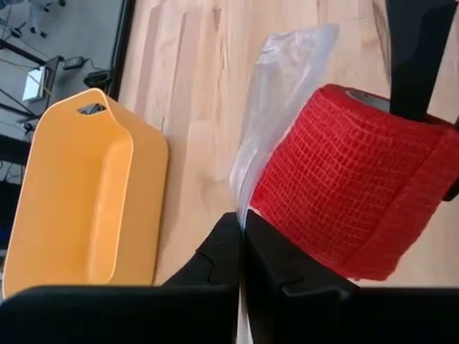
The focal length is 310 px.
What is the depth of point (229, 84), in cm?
40.2
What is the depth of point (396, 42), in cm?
8.2
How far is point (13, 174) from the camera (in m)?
2.373
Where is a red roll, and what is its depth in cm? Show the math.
Pixel: (363, 167)
Endpoints: (289, 132), (428, 220)
Size in the image = sqrt((428 - 289)**2 + (220 - 132)**2) = 165 px
Real size ~ 4.8 cm
Depth = focal length * real size / size in the image = 310 * 4.8 / 165 = 9.0 cm
